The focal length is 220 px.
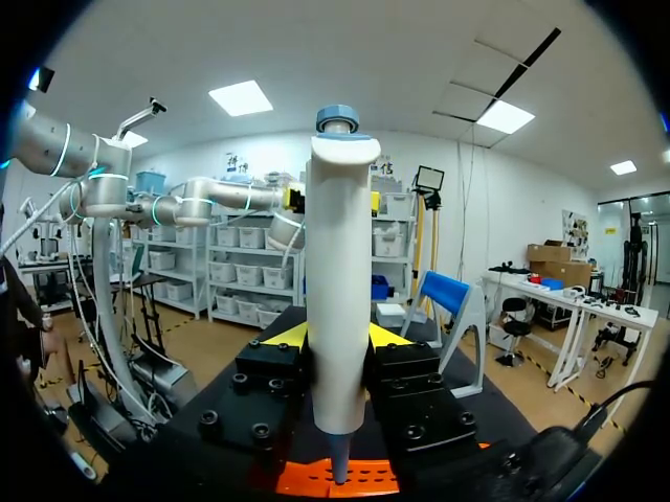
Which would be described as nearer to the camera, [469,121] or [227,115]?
[469,121]

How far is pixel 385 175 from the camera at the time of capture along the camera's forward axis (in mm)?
2694

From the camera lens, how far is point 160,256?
2.41m

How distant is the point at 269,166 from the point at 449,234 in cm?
257.9

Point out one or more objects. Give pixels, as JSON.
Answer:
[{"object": "pipette", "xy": [341, 303]}]

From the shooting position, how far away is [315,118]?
2499 mm

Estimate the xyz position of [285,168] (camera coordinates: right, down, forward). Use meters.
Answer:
(-0.731, -1.015, 2.788)

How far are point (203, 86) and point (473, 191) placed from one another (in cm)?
360.1

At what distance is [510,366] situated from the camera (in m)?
1.40

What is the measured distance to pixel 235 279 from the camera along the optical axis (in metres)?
2.44

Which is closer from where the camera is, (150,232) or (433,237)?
(433,237)

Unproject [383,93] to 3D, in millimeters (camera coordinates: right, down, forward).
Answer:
(456, -1568, 1876)

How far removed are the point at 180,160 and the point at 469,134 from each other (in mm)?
4565

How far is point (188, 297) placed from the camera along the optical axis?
263.1 cm

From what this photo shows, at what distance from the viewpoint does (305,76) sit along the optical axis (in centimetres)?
165.7

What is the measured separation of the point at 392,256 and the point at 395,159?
4.492 ft

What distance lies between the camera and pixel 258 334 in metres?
2.22

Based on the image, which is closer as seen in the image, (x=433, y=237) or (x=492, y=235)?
(x=433, y=237)
